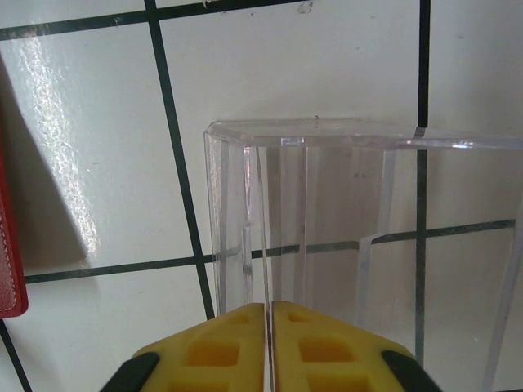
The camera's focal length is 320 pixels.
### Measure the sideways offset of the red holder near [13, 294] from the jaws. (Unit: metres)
0.100 metres to the left.

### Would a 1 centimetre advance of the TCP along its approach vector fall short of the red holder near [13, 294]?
Yes.

